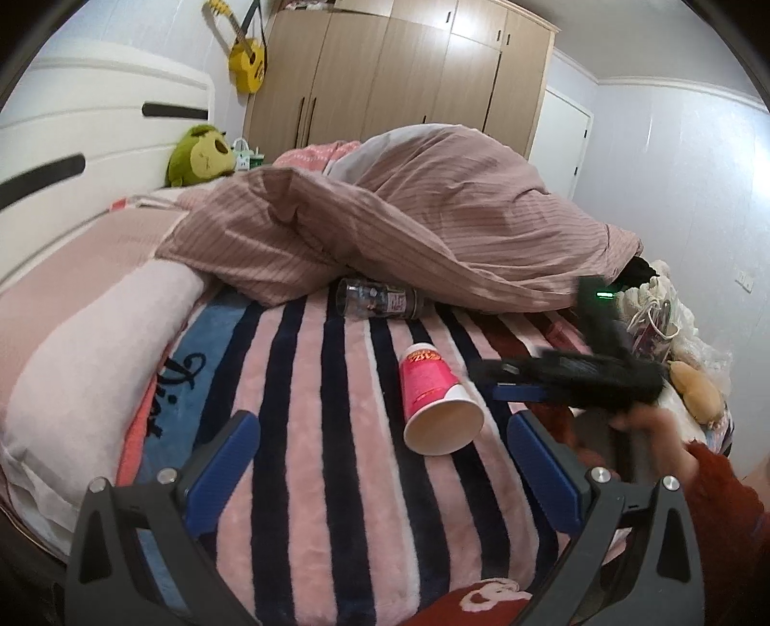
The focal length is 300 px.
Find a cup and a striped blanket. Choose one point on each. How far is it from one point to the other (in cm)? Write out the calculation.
Cup: pixel (436, 400), depth ≈ 26.4 cm
Striped blanket: pixel (308, 434), depth ≈ 28.0 cm
Offset in the image plane ≈ 13.2 cm
Depth offset = 28.0 - 26.4 = 1.6 cm
Distance = sqrt(offset in the image plane^2 + depth offset^2) = sqrt(13.2^2 + 1.6^2) = 13.3 cm
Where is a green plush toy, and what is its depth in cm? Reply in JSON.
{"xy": [202, 155], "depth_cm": 77.6}
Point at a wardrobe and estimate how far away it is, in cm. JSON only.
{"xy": [409, 77], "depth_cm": 150.8}
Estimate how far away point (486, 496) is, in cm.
25.7
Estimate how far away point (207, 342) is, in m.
0.348
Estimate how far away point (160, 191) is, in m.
0.570
